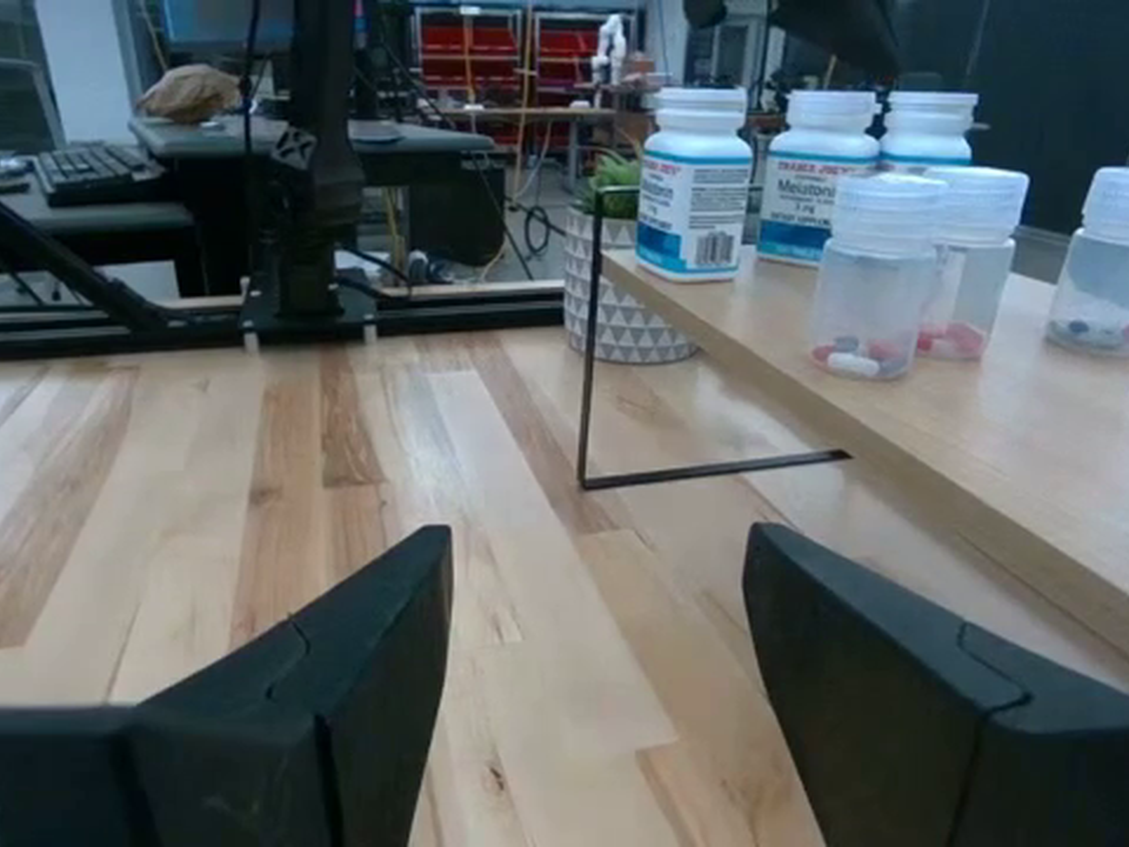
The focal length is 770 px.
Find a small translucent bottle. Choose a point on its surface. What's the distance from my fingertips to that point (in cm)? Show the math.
Where the fingertips would meet: pixel (604, 560), depth ≈ 10.9 cm
Small translucent bottle: pixel (880, 262), depth ≈ 23.6 cm
Ahead = object depth − fingertip depth = 23.6 − 10.9 = 12.7 cm
Right of the fingertips ≈ 9.8 cm
Down from the fingertips ≈ -7.1 cm
Distance = √(ahead² + right² + down²) = √(12.7² + 9.8² + (-7.1)²) = 17.5 cm
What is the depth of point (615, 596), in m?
0.381
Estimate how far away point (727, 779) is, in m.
0.282
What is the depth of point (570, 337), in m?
0.714
